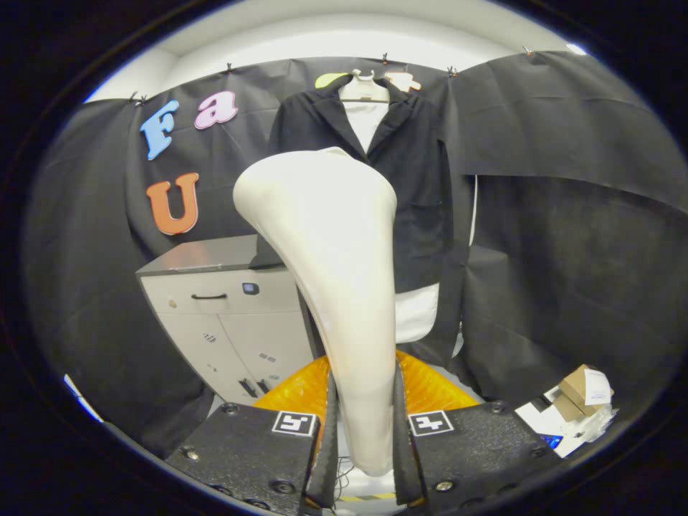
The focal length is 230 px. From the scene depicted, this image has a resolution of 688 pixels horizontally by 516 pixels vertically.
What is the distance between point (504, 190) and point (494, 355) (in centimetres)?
74.1

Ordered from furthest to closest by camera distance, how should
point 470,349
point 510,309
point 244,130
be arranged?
point 470,349
point 510,309
point 244,130

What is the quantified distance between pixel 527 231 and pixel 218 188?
101.9cm

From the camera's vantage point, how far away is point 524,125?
390 mm

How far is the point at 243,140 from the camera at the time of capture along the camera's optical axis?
587 mm

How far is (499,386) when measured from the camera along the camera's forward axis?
0.657 m

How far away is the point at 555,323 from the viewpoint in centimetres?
47.1

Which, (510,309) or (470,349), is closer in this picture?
(510,309)

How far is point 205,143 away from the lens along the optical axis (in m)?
0.557

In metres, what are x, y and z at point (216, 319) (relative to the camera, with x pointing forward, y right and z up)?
(0.570, -0.375, -0.198)

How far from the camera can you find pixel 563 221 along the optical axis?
0.426 metres

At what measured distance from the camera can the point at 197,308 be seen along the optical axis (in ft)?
1.803

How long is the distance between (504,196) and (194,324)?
1138 mm

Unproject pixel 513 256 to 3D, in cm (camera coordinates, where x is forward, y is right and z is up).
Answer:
(64.9, 58.8, 1.0)

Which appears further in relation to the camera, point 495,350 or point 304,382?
point 495,350

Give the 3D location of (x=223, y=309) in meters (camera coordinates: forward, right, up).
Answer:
(0.557, -0.336, -0.160)

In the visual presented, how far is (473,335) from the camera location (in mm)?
789

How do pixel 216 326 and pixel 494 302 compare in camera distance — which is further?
pixel 494 302

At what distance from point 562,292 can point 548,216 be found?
279mm

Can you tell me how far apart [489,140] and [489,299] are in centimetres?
67.0

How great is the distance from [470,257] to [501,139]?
1.720 feet

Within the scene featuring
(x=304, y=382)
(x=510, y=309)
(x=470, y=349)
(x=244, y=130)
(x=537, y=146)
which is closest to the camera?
(x=304, y=382)

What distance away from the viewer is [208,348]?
59.8 centimetres
